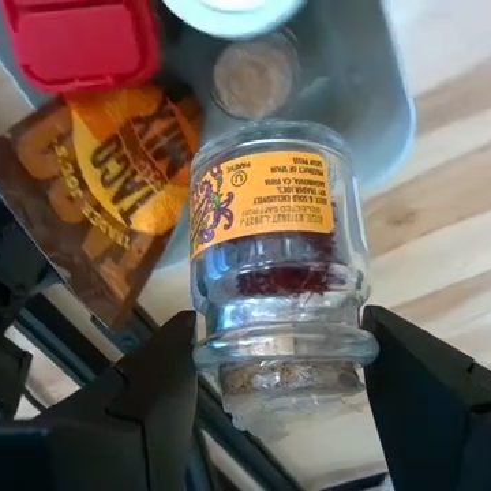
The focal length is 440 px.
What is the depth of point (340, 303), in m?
0.09
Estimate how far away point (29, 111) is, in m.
0.24
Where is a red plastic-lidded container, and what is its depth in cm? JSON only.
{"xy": [81, 38], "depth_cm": 14.4}
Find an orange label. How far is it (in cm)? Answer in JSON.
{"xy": [273, 198], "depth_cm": 9.1}
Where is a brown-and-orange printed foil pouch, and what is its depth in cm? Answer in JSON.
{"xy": [102, 184], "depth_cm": 17.2}
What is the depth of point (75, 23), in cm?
14.2
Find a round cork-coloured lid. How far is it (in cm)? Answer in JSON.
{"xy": [254, 75], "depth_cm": 17.0}
